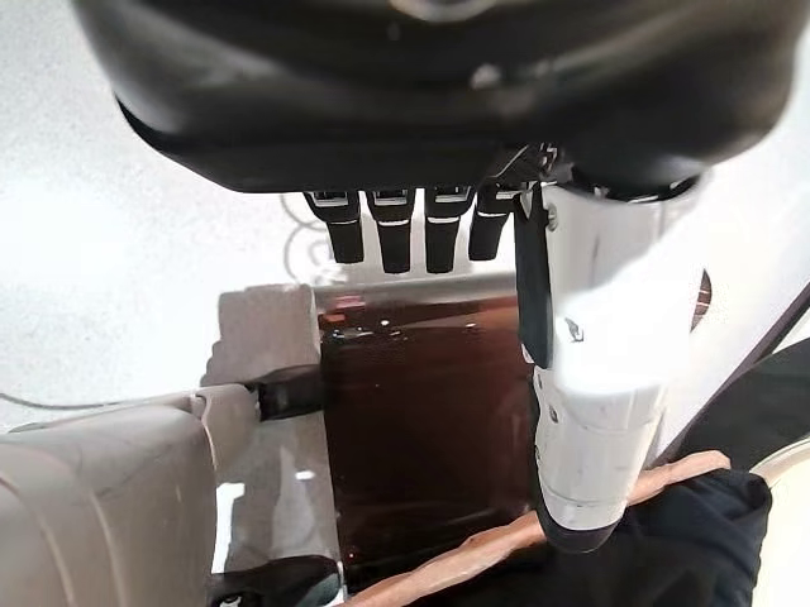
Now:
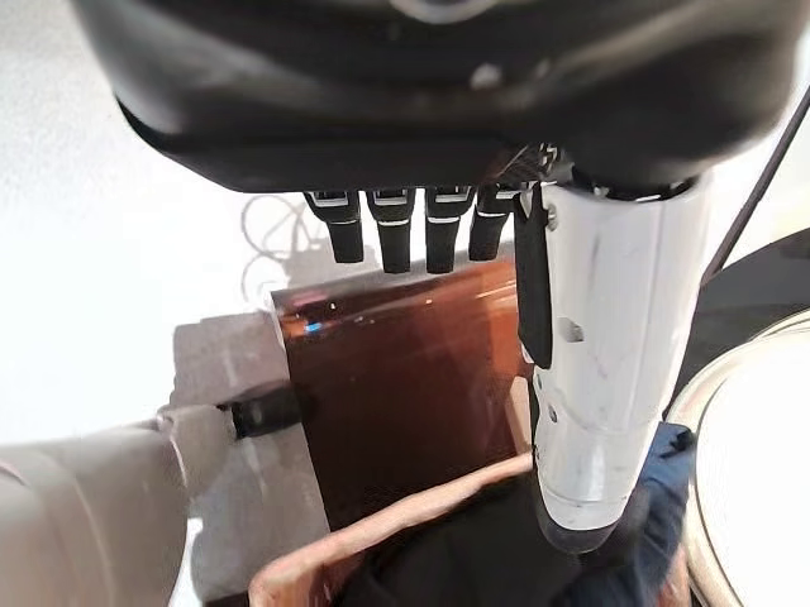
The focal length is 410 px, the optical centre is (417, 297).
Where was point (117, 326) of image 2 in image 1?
[164, 284]
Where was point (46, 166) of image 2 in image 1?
[121, 114]
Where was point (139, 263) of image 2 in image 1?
[195, 225]
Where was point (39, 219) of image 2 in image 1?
[107, 166]
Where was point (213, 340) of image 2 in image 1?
[254, 310]
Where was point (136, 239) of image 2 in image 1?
[195, 200]
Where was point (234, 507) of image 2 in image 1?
[248, 483]
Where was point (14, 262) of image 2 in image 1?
[78, 205]
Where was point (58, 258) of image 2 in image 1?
[119, 208]
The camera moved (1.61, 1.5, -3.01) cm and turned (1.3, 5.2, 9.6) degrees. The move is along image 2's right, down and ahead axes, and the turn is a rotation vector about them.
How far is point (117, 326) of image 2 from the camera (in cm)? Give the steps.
In image 1: (164, 284)
Lens distortion: small
Corrected for the turn = (164, 284) rotated by (-1.3, -5.2, -9.6) degrees = (112, 341)
Shift in y = 341 - 326 = 15 px
Pixels from centre = 341 - 297 = 44 px
Depth = (focal length * move down - pixels from centre * move ahead) / shift = (410 * 1.5 - 44 * (-3.01)) / 15 = (615 - (-132.44)) / 15 = 747.44 / 15 = 49.8 cm
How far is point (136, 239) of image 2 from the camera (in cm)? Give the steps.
In image 1: (195, 200)
Lens distortion: small
Corrected for the turn = (195, 200) rotated by (-1.3, -5.2, -9.6) degrees = (132, 248)
Shift in y = 248 - 239 = 9 px, too small to triangulate
Depth by eye ≈ 50.8 cm
